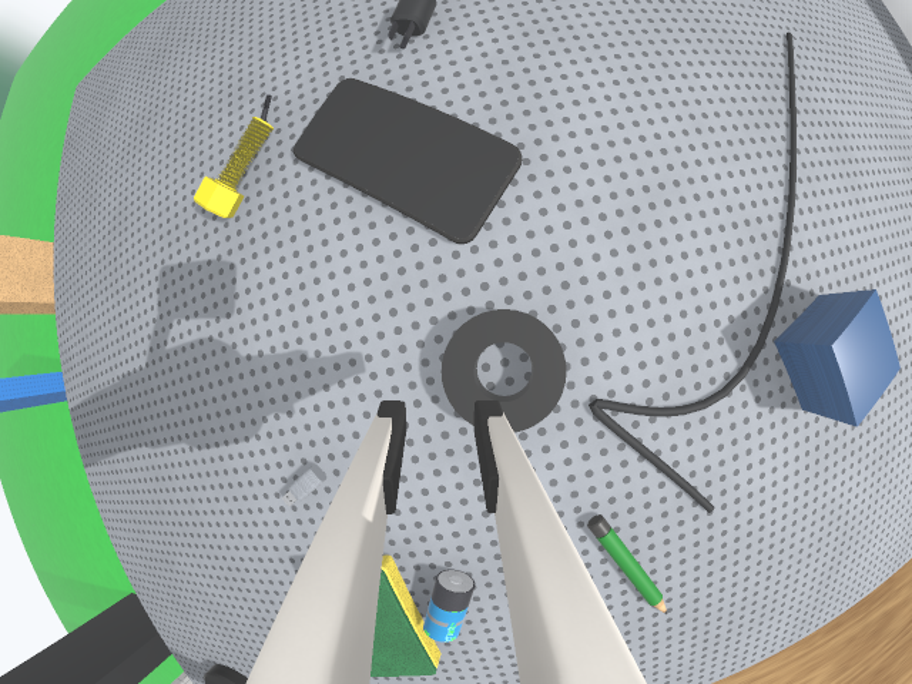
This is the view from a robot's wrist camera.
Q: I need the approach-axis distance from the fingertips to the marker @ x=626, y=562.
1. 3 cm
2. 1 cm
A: 1
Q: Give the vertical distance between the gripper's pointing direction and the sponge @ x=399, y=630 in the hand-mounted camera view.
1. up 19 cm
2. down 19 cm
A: 2
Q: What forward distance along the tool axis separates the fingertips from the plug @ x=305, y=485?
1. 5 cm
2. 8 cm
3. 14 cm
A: 2
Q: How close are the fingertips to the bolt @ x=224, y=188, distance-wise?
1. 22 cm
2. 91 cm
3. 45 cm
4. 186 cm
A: 1
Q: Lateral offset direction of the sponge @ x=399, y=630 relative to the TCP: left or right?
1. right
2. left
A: 2
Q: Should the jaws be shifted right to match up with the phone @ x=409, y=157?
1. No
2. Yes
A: 1
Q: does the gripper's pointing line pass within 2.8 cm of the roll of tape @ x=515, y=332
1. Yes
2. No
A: 2
